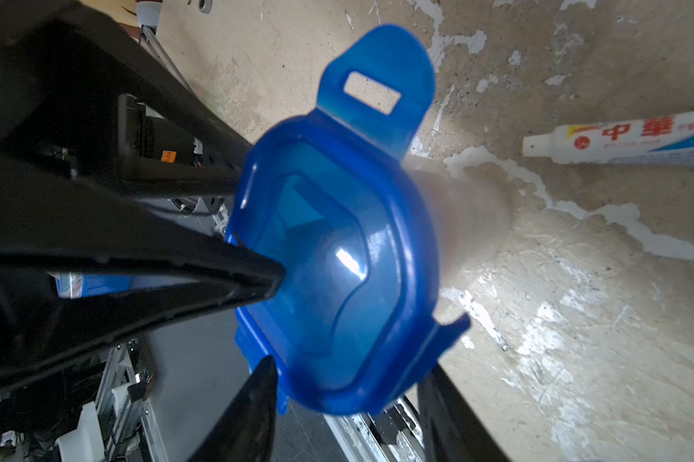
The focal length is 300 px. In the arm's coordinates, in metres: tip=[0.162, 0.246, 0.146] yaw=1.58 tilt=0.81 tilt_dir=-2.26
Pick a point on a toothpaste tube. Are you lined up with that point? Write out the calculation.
Toothpaste tube: pixel (672, 145)
Going straight down, the gripper lands at: (345, 371)
Offset right in the image ≈ 0.090 m
Offset up in the image ≈ 0.076 m
Image right, in the arm's axes = (cos(yaw), sin(yaw)) = (cos(1.58), sin(1.58)) = (-0.009, 1.000)
Image up, in the arm's axes = (-sin(yaw), cos(yaw)) = (-1.000, -0.009)
Move = offset right * image right + offset up * image up = 0.090 * (-0.009, 1.000) + 0.076 * (-1.000, -0.009) = (-0.077, 0.089) m
Target = tip + move = (0.162, 0.246) + (-0.077, 0.089) = (0.085, 0.335) m
Length of the move = sqrt((-0.077)^2 + 0.089^2) = 0.118 m
Lined up (within 0.02 m)? 0.118 >= 0.02, so no
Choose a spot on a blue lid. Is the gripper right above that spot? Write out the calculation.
Blue lid: pixel (329, 208)
Going straight down, the gripper lands at: (345, 371)
Offset right in the image ≈ 0.002 m
Offset up in the image ≈ 0.049 m
Image right, in the arm's axes = (cos(yaw), sin(yaw)) = (cos(1.58), sin(1.58)) = (-0.009, 1.000)
Image up, in the arm's axes = (-sin(yaw), cos(yaw)) = (-1.000, -0.009)
Move = offset right * image right + offset up * image up = 0.002 * (-0.009, 1.000) + 0.049 * (-1.000, -0.009) = (-0.049, 0.002) m
Target = tip + move = (0.162, 0.246) + (-0.049, 0.002) = (0.113, 0.248) m
Length of the move = sqrt((-0.049)^2 + 0.002^2) = 0.049 m
Lined up (within 0.02 m)? 0.049 >= 0.02, so no
